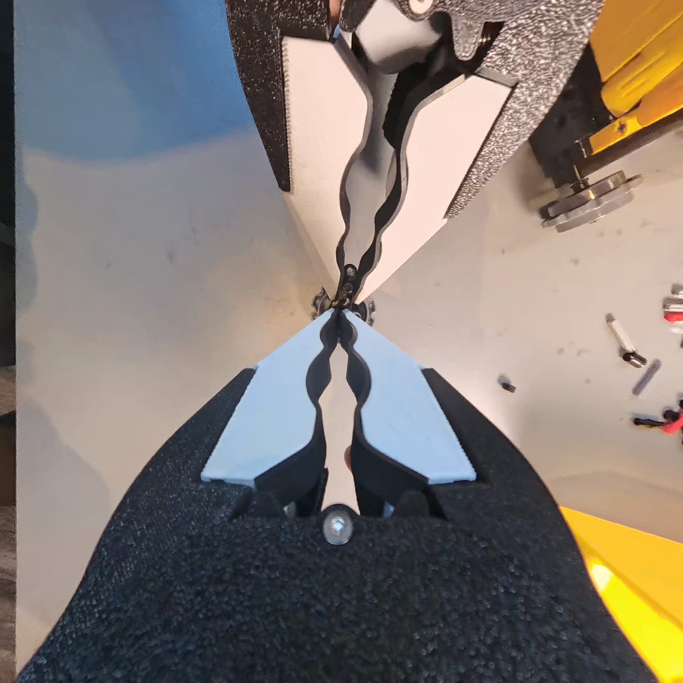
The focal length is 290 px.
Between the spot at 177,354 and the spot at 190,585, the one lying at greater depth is the spot at 177,354.
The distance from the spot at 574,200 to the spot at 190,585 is 198 millimeters.
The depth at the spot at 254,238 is 179 millimeters.
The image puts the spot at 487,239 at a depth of 172 millimeters.
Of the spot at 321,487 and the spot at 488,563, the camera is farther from the spot at 321,487.
